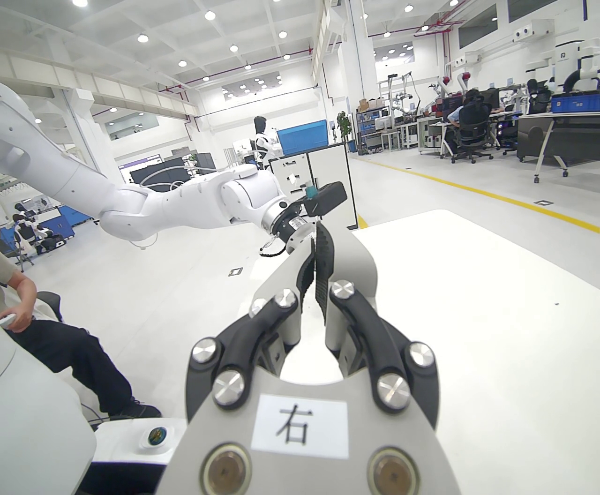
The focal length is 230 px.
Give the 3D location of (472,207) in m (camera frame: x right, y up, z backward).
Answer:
(1.708, 0.260, -2.158)

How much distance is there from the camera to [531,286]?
317 millimetres

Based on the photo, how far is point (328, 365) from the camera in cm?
30.8

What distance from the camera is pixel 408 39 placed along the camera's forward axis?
571.3cm

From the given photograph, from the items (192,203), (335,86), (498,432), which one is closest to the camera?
(498,432)

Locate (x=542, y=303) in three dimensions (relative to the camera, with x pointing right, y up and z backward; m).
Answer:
(0.338, -0.098, -0.286)

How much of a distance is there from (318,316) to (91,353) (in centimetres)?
120.2

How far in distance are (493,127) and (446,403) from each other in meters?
5.219

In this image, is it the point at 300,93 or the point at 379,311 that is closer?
the point at 379,311

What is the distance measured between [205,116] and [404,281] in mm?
7132

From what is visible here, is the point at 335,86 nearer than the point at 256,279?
No

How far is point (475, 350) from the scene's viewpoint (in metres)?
0.264

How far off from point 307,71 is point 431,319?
7304mm

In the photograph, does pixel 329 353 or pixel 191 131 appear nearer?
pixel 329 353

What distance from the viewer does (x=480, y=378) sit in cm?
23.4

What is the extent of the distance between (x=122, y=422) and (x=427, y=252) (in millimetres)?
1065

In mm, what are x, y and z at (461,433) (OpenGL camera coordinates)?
(156, -191, -194)

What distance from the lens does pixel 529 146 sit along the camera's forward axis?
8.710 ft

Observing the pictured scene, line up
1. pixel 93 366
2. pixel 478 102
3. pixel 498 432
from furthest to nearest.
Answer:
pixel 478 102 > pixel 93 366 > pixel 498 432

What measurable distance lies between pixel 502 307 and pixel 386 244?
279 mm

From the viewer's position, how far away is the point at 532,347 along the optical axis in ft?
0.792

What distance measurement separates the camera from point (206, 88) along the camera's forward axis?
6001 mm

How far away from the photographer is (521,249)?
395mm
